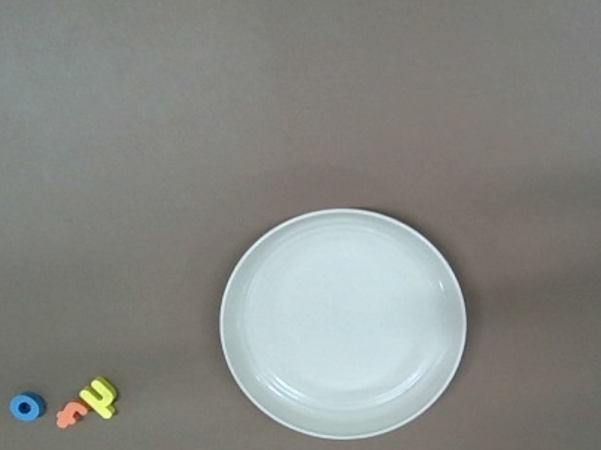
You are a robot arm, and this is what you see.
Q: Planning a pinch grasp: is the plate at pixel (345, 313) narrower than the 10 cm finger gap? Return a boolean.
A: False
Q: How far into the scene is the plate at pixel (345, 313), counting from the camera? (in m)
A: 0.483
